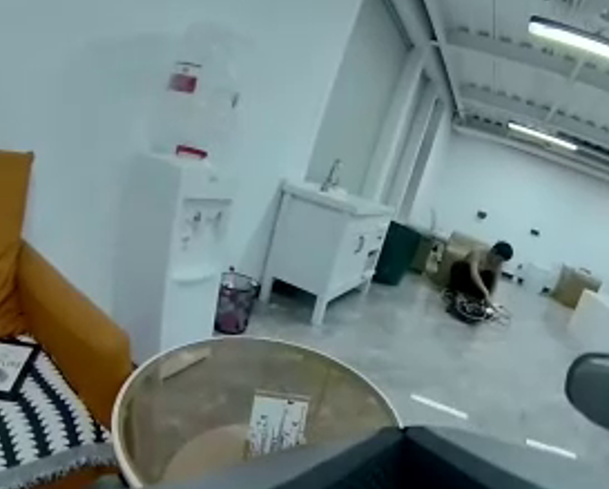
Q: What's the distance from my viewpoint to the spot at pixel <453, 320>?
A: 2.65 m
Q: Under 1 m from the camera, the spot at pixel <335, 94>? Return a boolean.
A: False
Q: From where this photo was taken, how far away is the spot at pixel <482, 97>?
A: 4.08 m
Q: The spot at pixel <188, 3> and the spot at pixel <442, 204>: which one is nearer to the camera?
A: The spot at pixel <188, 3>
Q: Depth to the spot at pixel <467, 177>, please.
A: 4.60 m
